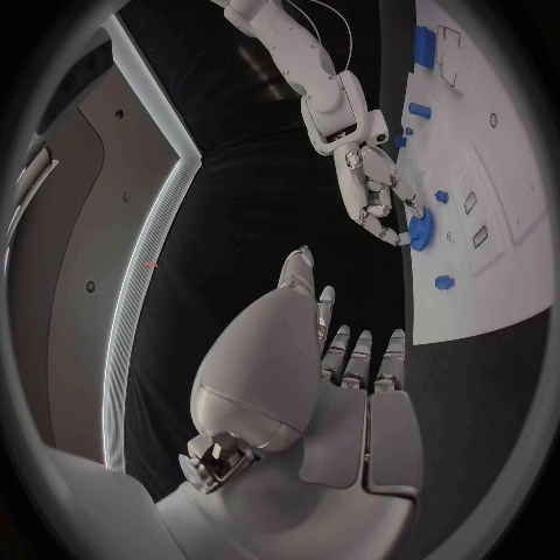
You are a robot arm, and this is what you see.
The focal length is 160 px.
Query: What is the range offset of the spot at pixel <160, 249> behind the spot at pixel <331, 240>? No need to be exact.
Result: About 50 centimetres
Query: The spot at pixel <168, 173> is how far from the camera? No need to be exact.
Result: About 120 centimetres
Query: depth of the spot at pixel <190, 202>
No need to be exact.
Result: About 126 centimetres
Query: Less than 23 centimetres from the camera: is that where the spot at pixel <393, 308> is? Reply YES or NO.
Result: NO
